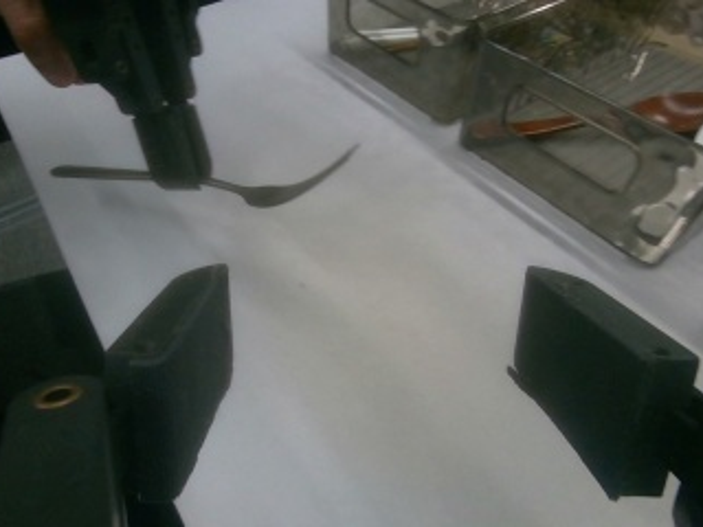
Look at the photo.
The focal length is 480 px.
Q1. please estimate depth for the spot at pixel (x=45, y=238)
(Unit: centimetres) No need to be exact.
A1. About 113 cm.

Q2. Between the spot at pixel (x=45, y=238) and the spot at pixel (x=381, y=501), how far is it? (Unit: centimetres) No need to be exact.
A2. About 122 cm.

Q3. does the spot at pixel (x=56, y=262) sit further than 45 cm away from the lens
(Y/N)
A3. Y.

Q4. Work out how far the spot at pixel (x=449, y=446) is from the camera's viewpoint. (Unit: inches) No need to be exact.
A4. About 8 in.

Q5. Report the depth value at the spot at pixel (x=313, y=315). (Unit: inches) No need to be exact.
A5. About 10 in.

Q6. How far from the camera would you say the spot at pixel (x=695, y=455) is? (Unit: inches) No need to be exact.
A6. About 3 in.

